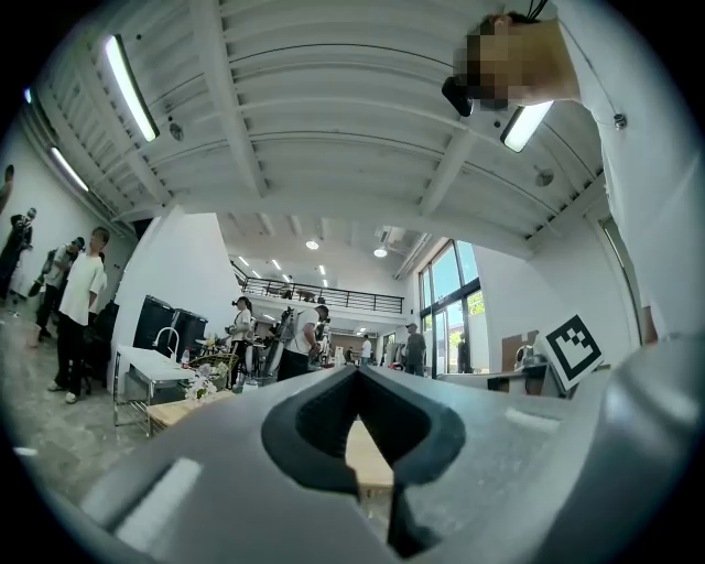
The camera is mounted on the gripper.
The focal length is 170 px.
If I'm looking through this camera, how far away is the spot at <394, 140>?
Its depth is about 113.9 cm.

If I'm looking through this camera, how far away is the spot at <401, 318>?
Its depth is about 695.5 cm.

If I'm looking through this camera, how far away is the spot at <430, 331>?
Its depth is about 529.8 cm.

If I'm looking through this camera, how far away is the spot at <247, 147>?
Its depth is about 114.2 cm.

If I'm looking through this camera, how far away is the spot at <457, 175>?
Its depth is about 131.2 cm.

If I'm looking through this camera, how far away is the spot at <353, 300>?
Its depth is about 705.6 cm.

